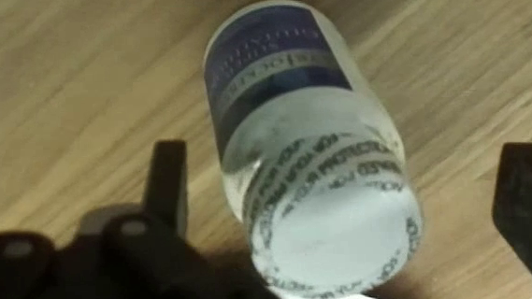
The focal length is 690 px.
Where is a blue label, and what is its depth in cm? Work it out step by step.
Location: (271, 59)
Endpoints: (208, 98), (323, 37)
Size in pixels = sqrt((323 - 208)^2 + (98 - 37)^2) = 130 px
Physical size ≈ 3.6 cm
Depth = focal length * physical size / size in pixels = 690 * 3.6 / 130 = 19.1 cm
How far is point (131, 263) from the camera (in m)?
0.109
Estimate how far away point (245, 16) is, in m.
0.208
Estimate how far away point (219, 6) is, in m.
0.214
